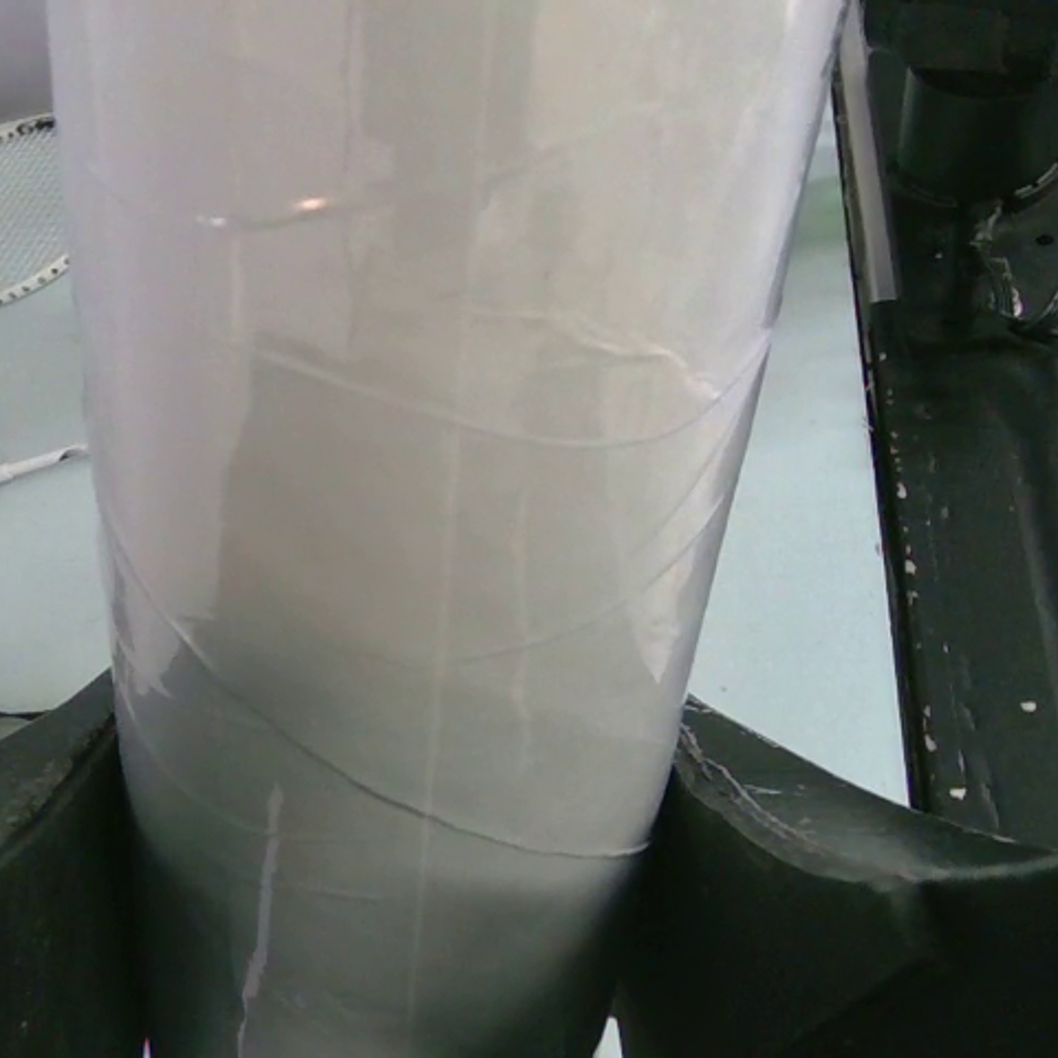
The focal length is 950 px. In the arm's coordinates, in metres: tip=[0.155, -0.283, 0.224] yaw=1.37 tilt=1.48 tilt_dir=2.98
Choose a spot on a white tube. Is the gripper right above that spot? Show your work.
White tube: pixel (437, 203)
Where the gripper would land: (604, 916)
Error right in the picture ≈ 0.036 m (as if seen from straight overhead; perspective puts the point's pixel left of the landing spot)
Error up in the picture ≈ -0.021 m (as if seen from straight overhead; perspective puts the point's pixel above the landing spot)
Picture right, in the arm's axes = (cos(yaw), sin(yaw)) = (cos(1.37), sin(1.37)) = (0.199, 0.980)
Picture up, in the arm's axes = (-sin(yaw), cos(yaw)) = (-0.980, 0.199)
Move = error right × picture right + error up × picture up = 0.036 × (0.199, 0.980) + (-0.021) × (-0.980, 0.199) = (0.028, 0.031) m
New position = tip + move = (0.155, -0.283) + (0.028, 0.031) = (0.183, -0.252) m
Distance to move = √(0.028² + 0.031²) = 0.042 m
Lined up (within 0.02 m)? 0.042 ≥ 0.02, so no
